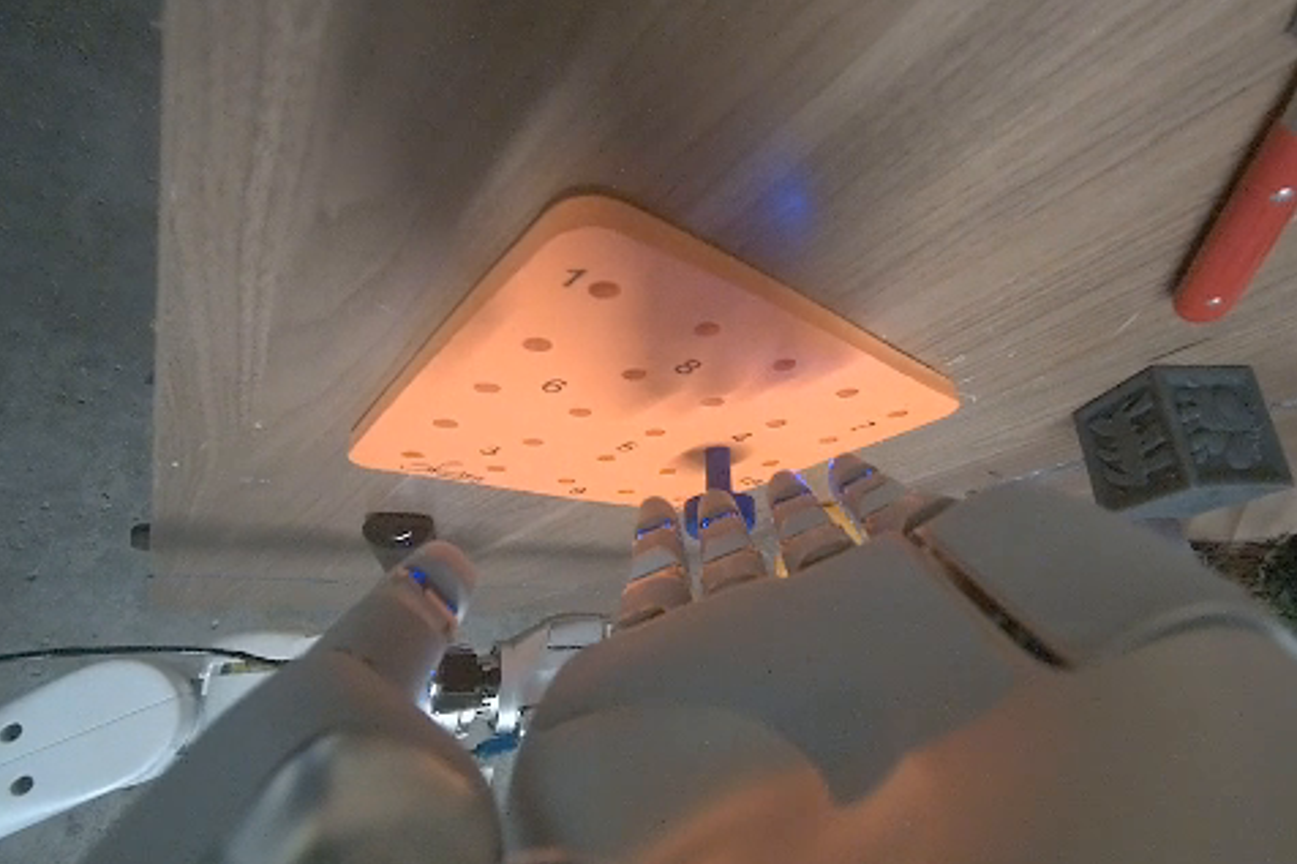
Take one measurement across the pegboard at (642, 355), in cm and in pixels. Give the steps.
True span ≈ 21.0 cm
Edges: (443, 326), (958, 402)
Span in the image = √((958 − 443)² + (402 − 326)²) = 521 px
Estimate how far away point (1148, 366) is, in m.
0.274
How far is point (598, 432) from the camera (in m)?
0.277
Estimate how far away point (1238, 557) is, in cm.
52.8
